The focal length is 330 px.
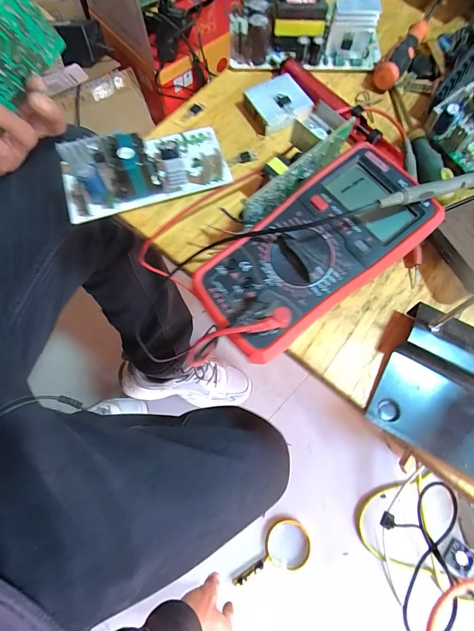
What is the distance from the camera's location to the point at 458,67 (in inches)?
12.42

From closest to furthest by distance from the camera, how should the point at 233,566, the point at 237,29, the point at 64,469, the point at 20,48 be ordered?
the point at 20,48 → the point at 64,469 → the point at 237,29 → the point at 233,566

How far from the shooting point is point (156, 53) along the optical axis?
2.360 ft

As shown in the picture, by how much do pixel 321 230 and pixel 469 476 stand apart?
203 mm

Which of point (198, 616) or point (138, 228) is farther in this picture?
point (198, 616)

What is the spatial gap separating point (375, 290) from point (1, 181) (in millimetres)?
390

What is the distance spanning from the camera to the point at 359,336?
0.877ft

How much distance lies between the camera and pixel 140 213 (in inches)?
11.63

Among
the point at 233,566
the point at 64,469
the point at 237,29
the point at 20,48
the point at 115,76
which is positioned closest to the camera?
the point at 20,48

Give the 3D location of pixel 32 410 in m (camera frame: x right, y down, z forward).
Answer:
(-0.216, 0.101, 0.350)

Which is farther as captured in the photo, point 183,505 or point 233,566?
point 233,566

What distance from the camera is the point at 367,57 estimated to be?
35.5 cm

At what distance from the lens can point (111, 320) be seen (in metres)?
0.561

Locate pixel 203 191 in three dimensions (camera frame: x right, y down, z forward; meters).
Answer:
(-0.031, -0.115, 0.303)

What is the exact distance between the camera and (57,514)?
31.3 cm

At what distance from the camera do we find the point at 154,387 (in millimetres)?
690

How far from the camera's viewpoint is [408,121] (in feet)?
1.113

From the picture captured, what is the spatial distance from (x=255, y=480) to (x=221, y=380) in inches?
13.73

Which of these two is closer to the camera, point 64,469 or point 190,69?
point 64,469

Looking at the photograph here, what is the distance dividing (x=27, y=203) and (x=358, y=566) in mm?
881

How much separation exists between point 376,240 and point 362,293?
0.052 m

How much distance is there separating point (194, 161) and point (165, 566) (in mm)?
405

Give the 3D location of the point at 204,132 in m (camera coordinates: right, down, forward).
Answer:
(-0.031, -0.178, 0.317)
